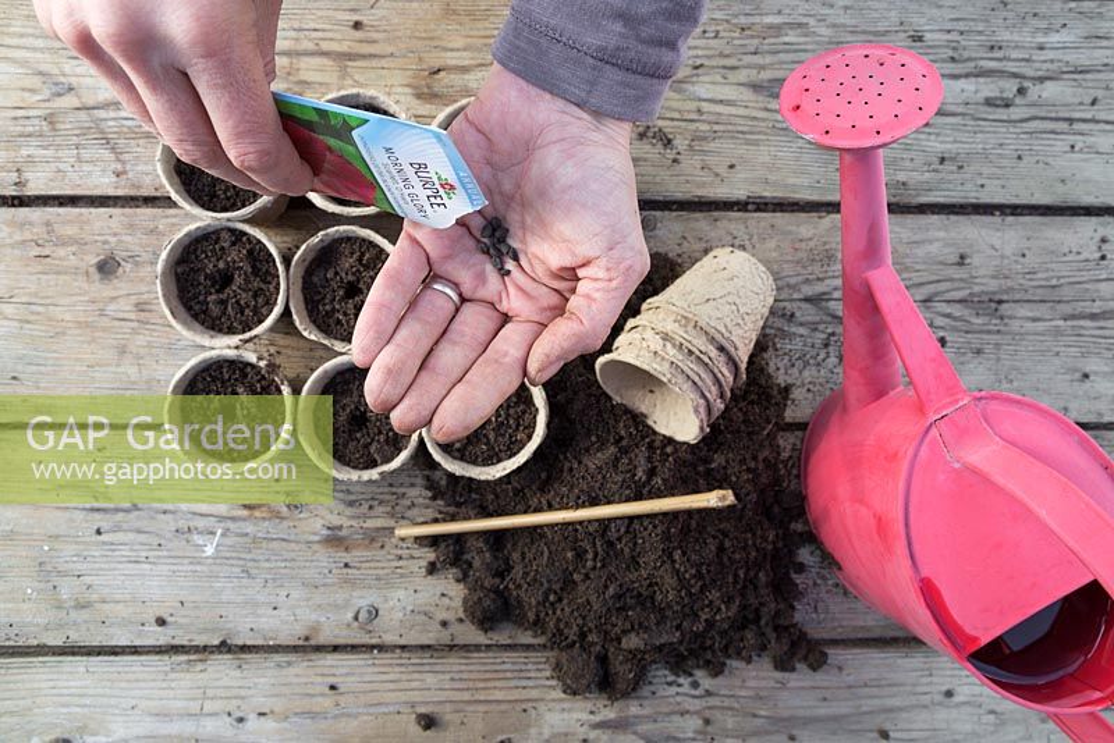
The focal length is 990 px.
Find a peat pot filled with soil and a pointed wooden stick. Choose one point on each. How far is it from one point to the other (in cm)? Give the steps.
Peat pot filled with soil: at (222, 283), depth ≈ 48.0 cm
Pointed wooden stick: at (575, 515), depth ≈ 44.9 cm
Gap across the image ≈ 20.2 cm
Depth gap = 48.0 − 44.9 = 3.1 cm
Distance = √(gap across the image² + depth gap²) = √(20.2² + 3.1²) = 20.4 cm
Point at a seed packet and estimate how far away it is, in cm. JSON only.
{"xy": [380, 160], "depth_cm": 36.6}
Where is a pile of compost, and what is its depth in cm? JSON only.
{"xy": [639, 560], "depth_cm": 44.9}
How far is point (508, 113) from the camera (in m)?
0.429
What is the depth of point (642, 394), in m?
0.458
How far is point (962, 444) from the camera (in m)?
0.362
